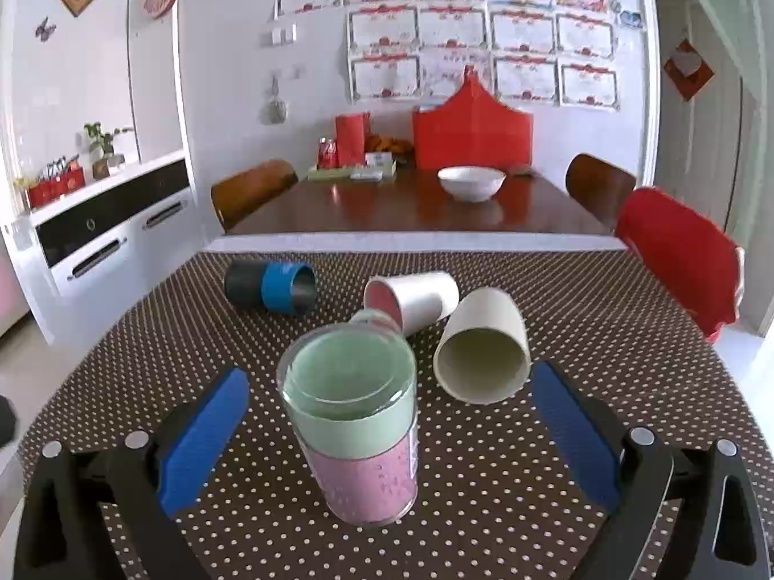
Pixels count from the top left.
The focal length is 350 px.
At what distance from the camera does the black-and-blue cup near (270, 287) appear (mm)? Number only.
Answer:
412
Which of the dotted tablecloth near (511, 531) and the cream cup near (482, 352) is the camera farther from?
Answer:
cream cup
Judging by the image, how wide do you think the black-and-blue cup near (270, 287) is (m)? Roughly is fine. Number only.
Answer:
0.07
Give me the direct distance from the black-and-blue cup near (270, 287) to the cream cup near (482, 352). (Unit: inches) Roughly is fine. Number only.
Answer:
10
